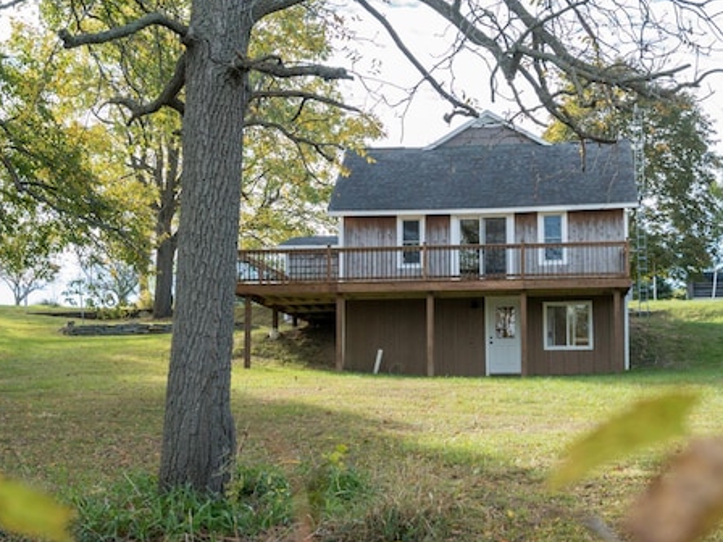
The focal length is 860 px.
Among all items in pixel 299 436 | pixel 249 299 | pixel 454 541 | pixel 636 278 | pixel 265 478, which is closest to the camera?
pixel 454 541

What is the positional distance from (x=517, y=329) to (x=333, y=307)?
505 centimetres

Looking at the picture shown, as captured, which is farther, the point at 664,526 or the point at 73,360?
the point at 73,360

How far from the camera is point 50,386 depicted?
16013mm

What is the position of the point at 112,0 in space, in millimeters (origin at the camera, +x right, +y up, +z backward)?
(-2955, 3214, -10427)

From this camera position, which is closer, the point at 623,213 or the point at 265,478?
the point at 265,478

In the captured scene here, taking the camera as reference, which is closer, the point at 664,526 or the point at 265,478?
the point at 664,526

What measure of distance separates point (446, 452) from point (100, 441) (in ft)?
13.4

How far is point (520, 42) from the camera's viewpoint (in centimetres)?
633

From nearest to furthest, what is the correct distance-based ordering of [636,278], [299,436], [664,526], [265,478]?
1. [664,526]
2. [265,478]
3. [299,436]
4. [636,278]

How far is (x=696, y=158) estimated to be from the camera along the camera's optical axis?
98.6 ft

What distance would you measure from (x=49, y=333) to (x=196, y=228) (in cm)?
2535

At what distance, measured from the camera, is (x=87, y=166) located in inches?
539

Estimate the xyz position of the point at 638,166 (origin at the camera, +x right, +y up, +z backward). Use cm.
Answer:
(928, 349, -2828)

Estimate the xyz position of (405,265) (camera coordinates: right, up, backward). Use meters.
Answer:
(1.11, 0.14, -21.33)

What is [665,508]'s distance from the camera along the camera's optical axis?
1.28 feet

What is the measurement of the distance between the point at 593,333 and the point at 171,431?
1611 cm

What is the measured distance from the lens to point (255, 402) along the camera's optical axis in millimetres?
13644

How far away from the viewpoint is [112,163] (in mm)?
21009

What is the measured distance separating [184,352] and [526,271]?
48.9 feet

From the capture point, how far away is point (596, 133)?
8600 mm

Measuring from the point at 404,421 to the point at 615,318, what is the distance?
372 inches

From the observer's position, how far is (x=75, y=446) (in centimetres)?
982
